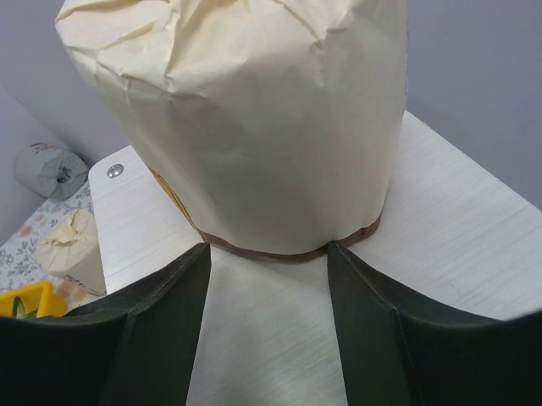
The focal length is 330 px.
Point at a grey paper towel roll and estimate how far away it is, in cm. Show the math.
Position in the image: (49, 169)
Endpoints: (37, 192), (62, 150)
Apparent span = sqrt((62 - 37)^2 + (192 - 150)^2) = 49 px
Actual span ≈ 10.8 cm
Depth = focal length * actual span / apparent span = 330 * 10.8 / 49 = 72.7 cm
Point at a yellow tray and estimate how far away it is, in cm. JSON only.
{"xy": [32, 300], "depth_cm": 56.4}
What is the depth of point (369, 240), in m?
0.156
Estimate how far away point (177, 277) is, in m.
0.100
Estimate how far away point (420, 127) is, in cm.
19.0
